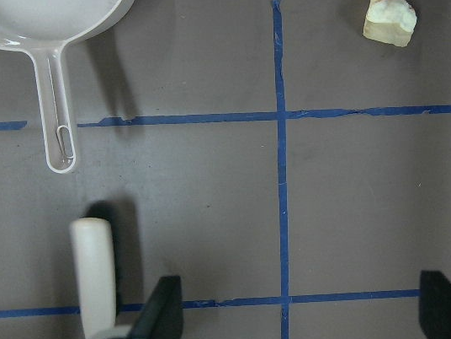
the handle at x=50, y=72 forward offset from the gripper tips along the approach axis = 25 cm
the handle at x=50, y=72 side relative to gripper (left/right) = left
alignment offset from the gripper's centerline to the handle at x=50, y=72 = 23 cm left / 10 cm up
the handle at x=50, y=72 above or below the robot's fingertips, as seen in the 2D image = above
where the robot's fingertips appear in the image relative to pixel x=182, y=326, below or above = above
